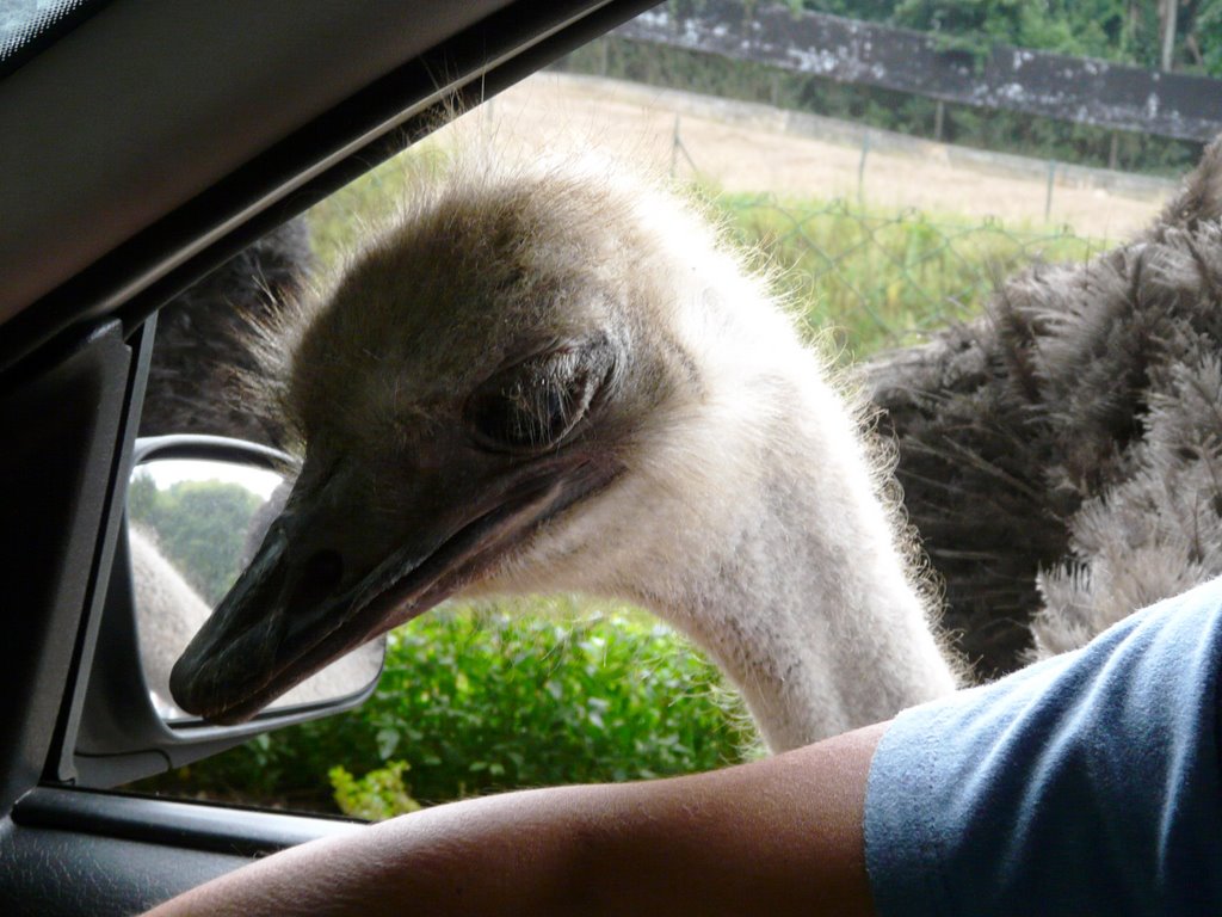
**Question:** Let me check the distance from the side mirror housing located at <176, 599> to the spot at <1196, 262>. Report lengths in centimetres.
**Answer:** 58.7

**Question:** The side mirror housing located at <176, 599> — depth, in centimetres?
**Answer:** 124.1

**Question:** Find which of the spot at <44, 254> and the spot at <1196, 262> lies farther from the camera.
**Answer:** spot at <1196, 262>

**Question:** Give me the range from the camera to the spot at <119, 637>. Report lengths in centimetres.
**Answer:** 114.8

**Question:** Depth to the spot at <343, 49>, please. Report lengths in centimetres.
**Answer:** 92.0

